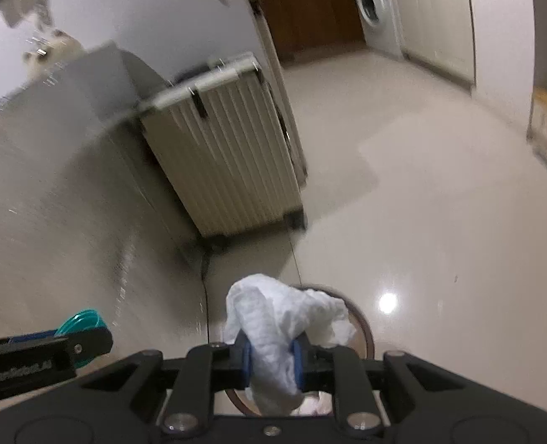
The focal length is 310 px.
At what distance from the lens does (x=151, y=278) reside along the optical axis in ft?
2.005

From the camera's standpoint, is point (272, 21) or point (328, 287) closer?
point (328, 287)

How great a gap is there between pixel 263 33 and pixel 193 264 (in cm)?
74.0

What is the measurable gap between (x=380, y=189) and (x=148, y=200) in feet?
2.495

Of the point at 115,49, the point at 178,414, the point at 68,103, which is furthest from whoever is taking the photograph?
the point at 115,49

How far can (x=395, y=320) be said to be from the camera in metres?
0.693

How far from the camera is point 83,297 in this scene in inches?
15.12

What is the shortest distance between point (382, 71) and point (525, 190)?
146.5 centimetres

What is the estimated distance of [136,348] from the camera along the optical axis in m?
0.464

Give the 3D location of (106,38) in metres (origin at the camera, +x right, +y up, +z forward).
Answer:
(-0.502, 0.578, 0.729)

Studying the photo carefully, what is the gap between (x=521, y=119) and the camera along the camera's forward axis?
1035mm

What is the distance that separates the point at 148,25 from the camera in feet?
2.417

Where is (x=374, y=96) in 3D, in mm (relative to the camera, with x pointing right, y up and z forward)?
(583, 742, 1648)

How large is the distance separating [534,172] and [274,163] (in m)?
1.012

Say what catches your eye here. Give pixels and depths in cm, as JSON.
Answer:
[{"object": "tissue", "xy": [281, 325], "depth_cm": 11.8}, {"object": "bin", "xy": [364, 333], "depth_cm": 43.5}, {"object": "suitcase", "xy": [239, 149], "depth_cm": 81.3}, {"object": "cap", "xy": [82, 320], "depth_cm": 18.8}]

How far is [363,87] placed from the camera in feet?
5.892

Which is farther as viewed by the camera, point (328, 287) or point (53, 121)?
point (328, 287)

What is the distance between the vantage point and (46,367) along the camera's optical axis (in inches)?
3.94
